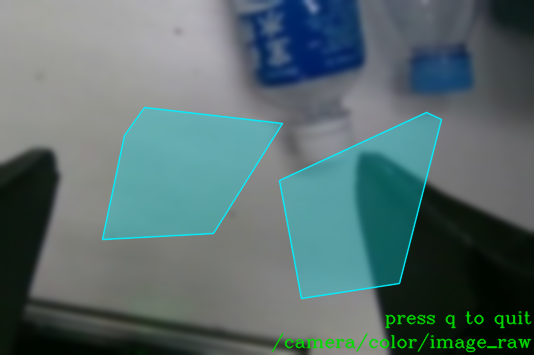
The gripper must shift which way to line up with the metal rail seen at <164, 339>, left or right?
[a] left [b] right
[a] left
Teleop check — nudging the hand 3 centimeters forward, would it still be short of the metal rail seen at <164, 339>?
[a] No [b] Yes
[a] No
